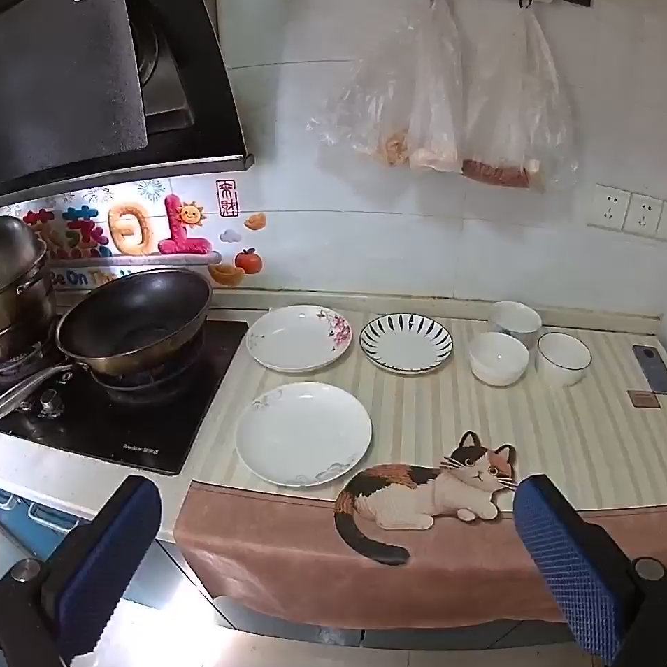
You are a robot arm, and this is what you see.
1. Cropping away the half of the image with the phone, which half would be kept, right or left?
left
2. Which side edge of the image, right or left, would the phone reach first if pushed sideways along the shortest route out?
right
